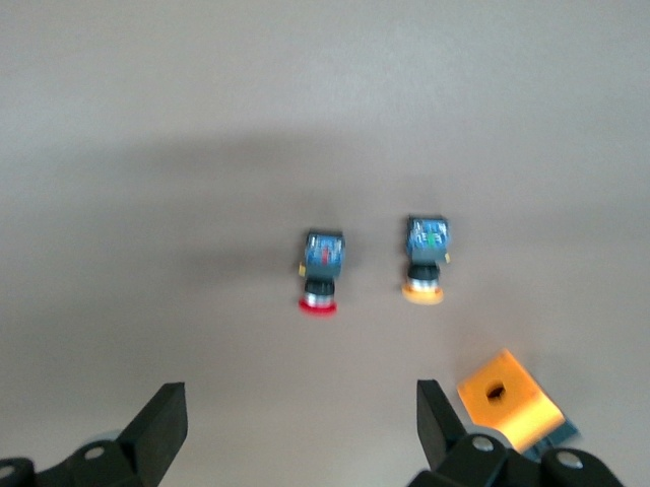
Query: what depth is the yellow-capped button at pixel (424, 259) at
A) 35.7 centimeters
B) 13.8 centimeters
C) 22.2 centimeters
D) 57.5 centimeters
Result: A)
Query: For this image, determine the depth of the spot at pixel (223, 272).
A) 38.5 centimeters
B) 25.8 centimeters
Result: A)
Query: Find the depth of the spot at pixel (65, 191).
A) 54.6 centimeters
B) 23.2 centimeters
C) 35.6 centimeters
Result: C)
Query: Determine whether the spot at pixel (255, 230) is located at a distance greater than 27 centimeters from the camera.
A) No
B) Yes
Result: B)
